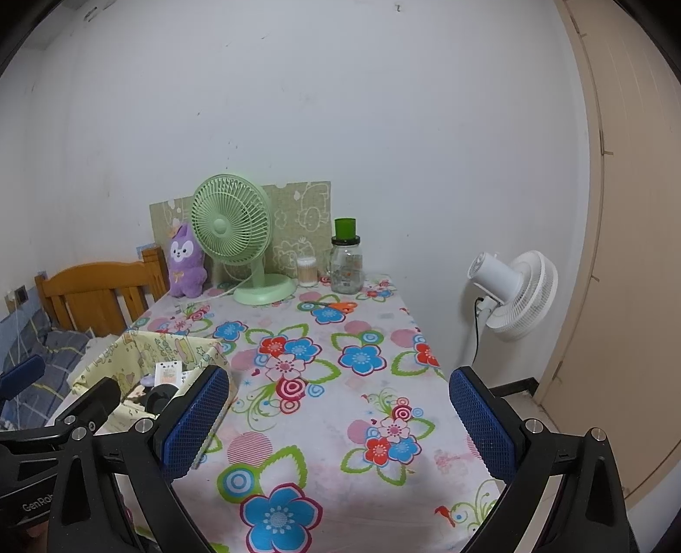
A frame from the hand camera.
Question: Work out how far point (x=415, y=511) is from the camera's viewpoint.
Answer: Roughly 7.4 inches

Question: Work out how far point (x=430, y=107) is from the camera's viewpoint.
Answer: Roughly 26.2 inches

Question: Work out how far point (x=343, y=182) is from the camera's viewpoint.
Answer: Roughly 29.1 inches

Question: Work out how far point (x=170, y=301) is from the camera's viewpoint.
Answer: Roughly 27.0 inches

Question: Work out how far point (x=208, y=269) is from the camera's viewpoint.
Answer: Roughly 31.5 inches

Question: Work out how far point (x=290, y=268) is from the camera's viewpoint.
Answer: Roughly 32.1 inches

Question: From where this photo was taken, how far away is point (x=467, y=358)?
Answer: Roughly 38.9 inches

